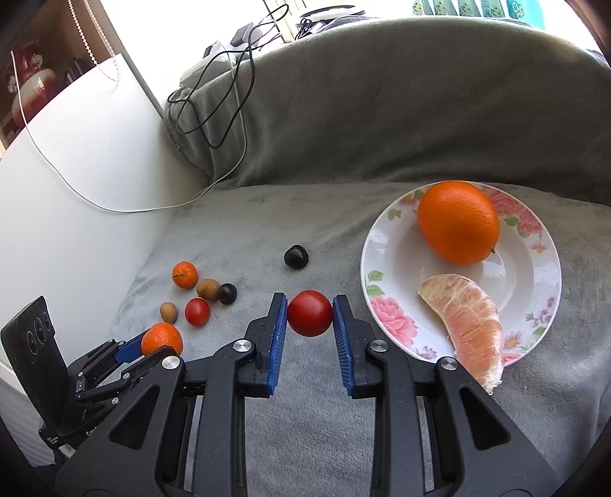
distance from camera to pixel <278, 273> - 0.25 meters.
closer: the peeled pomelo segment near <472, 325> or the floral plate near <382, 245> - The peeled pomelo segment.
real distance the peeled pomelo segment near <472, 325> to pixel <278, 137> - 0.32 meters.
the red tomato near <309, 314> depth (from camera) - 0.12 meters.
